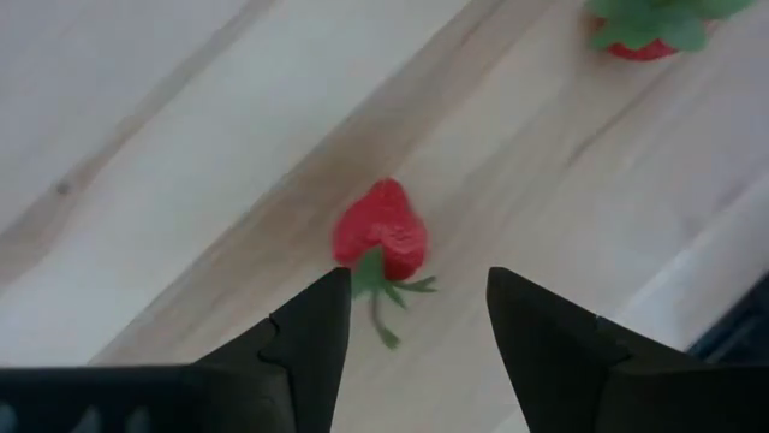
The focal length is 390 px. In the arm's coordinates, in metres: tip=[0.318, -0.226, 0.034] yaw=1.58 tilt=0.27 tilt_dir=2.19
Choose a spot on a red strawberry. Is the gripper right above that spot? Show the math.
Red strawberry: pixel (382, 235)
Where the gripper would land: (407, 270)
Offset right in the picture ~ -0.009 m
Offset up in the picture ~ 0.012 m
Picture right, in the arm's axes = (cos(yaw), sin(yaw)) = (cos(1.58), sin(1.58)) = (-0.009, 1.000)
Picture up, in the arm's axes = (-sin(yaw), cos(yaw)) = (-1.000, -0.009)
Move = offset right * picture right + offset up * picture up = -0.009 * (-0.009, 1.000) + 0.012 * (-1.000, -0.009) = (-0.012, -0.009) m
Goal = tip + move = (0.318, -0.226) + (-0.012, -0.009) = (0.306, -0.235) m
Length of the move = sqrt((-0.012)**2 + (-0.009)**2) = 0.015 m
Lined up (within 0.02 m)? 0.015 < 0.02, so yes
